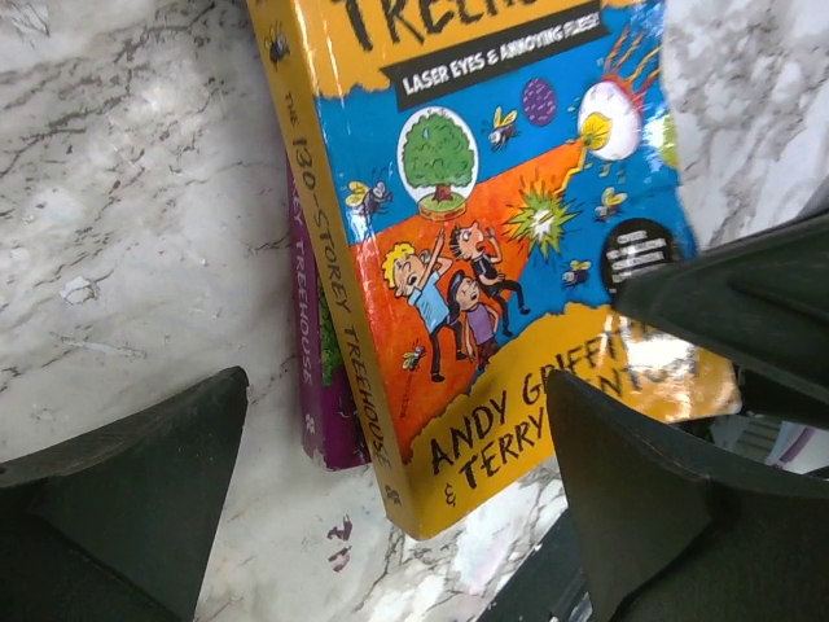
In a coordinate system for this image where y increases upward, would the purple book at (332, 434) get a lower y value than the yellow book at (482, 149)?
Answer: yes
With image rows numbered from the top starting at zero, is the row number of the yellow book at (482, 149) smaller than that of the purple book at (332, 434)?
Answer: yes
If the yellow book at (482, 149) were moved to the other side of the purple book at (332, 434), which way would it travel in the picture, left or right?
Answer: left
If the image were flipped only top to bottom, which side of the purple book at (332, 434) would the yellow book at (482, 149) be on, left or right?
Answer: right
